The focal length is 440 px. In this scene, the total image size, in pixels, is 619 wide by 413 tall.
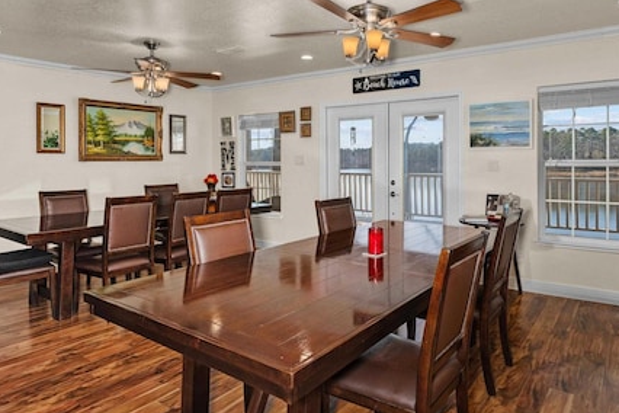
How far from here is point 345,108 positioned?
18.1ft

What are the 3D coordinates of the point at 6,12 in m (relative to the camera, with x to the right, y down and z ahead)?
(-2.38, -1.55, 3.56)

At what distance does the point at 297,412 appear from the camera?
4.68ft

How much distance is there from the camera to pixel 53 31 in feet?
13.3

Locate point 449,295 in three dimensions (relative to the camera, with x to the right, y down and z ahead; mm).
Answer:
(500, 312, 1543)

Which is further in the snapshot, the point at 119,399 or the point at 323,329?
the point at 119,399

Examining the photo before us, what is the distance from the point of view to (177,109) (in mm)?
6678

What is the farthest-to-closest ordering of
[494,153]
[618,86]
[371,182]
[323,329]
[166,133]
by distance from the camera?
[166,133]
[371,182]
[494,153]
[618,86]
[323,329]

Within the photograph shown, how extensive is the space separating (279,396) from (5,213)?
5.33m

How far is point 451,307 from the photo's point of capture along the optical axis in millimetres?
1597

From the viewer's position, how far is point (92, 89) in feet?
19.0

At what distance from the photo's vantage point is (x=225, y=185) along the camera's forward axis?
7039 millimetres

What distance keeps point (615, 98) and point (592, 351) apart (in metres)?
2.25

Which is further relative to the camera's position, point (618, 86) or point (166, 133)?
point (166, 133)

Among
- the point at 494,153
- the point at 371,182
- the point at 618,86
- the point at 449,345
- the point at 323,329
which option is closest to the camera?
the point at 323,329

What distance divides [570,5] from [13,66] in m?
5.72

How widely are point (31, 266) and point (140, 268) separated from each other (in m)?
0.79

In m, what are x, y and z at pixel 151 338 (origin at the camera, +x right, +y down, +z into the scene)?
(-0.50, 0.42, 1.51)

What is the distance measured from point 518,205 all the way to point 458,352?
269 centimetres

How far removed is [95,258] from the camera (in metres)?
3.98

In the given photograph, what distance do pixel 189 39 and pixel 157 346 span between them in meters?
2.77

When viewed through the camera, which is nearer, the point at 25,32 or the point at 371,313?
the point at 371,313

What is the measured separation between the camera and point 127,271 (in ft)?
12.6
